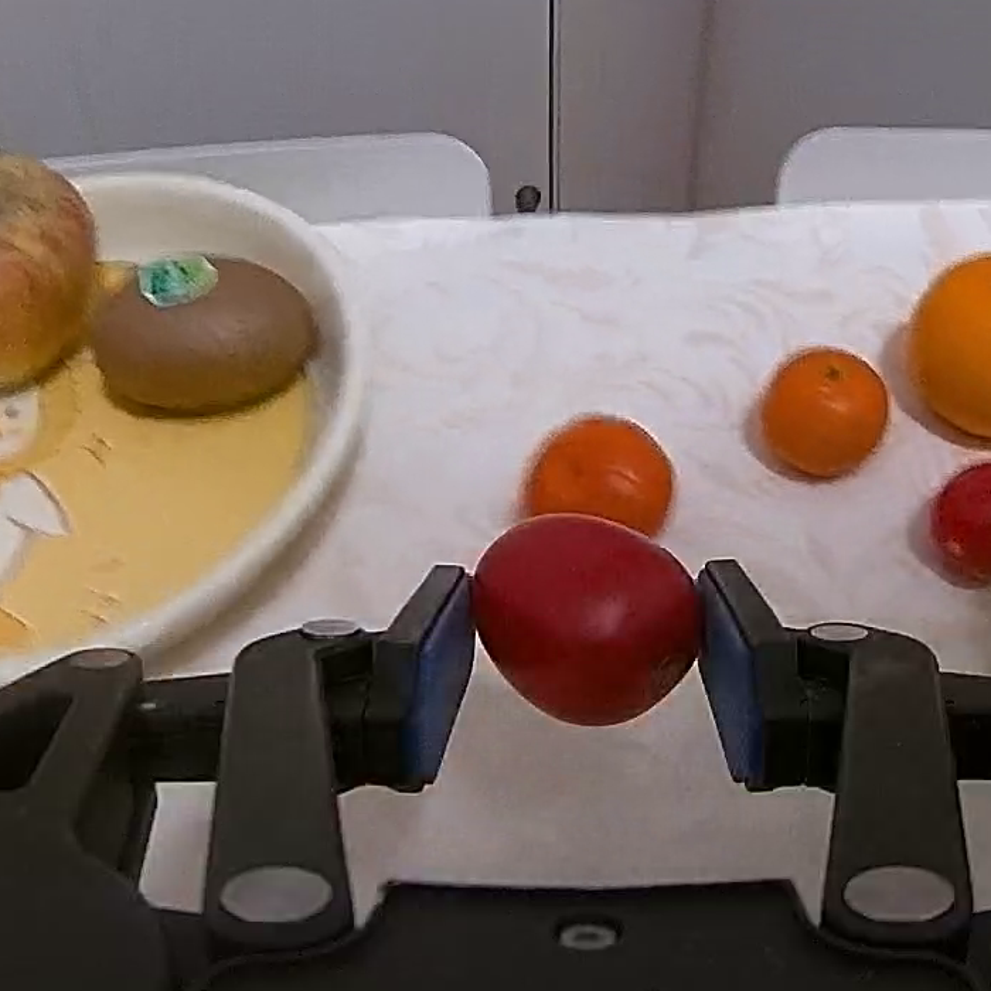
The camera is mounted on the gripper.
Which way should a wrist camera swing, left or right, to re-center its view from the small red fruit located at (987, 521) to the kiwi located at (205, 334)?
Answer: Left.
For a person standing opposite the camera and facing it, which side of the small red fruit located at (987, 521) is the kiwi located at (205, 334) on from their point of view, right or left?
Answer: Right.
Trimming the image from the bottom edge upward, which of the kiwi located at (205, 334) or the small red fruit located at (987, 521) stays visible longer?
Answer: The kiwi.
